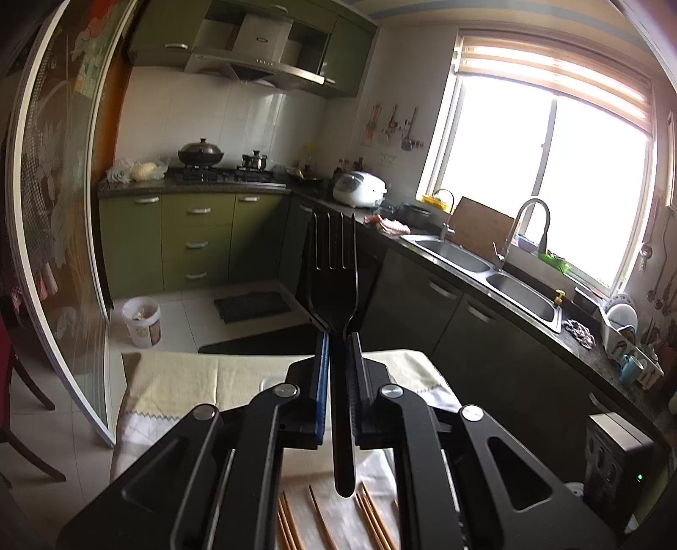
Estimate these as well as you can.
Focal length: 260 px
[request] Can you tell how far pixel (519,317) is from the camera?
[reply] About 70.2 cm.
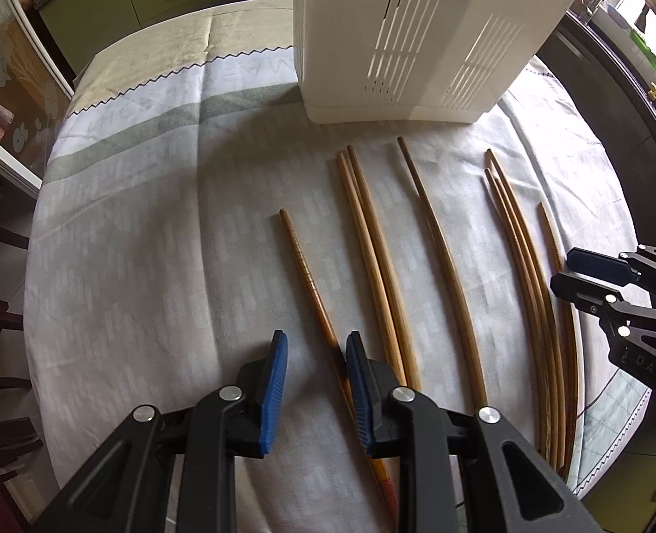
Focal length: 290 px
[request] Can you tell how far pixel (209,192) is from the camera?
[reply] About 14.2 cm.
